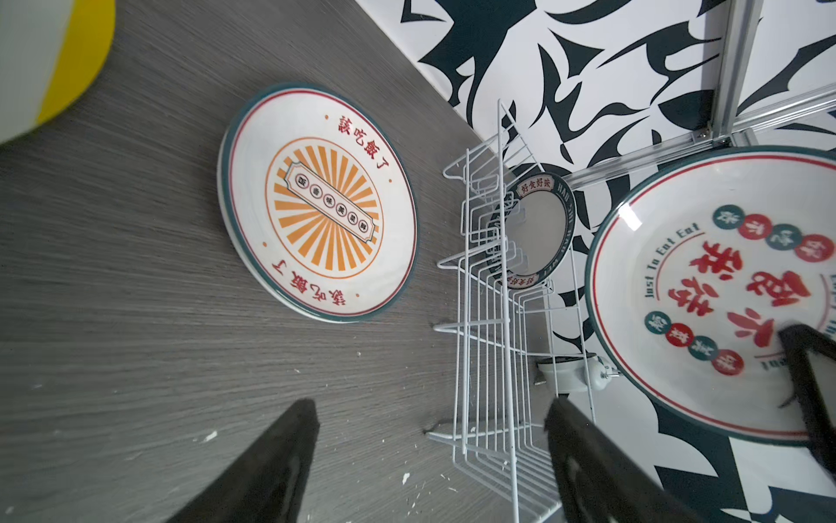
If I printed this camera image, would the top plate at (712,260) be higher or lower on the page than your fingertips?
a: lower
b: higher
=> b
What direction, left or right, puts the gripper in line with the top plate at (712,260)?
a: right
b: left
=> a
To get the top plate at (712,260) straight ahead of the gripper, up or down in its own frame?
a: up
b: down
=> b
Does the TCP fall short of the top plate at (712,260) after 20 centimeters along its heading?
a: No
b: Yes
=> a
